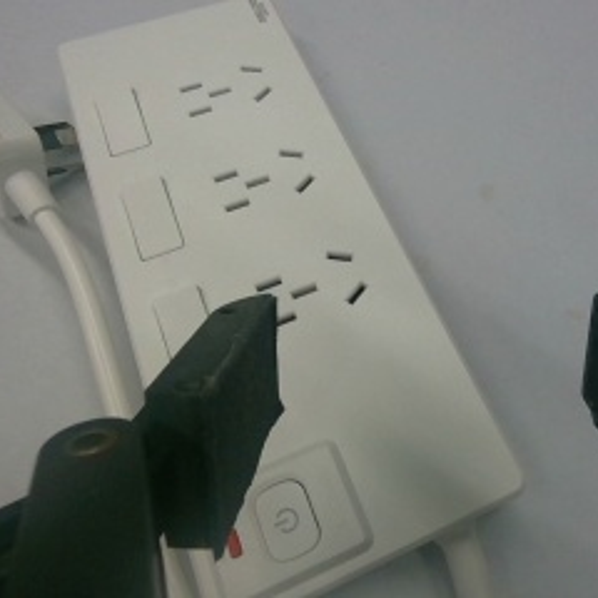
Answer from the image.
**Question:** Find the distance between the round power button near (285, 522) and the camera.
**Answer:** 0.14 m

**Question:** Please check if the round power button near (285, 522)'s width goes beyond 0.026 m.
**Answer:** no

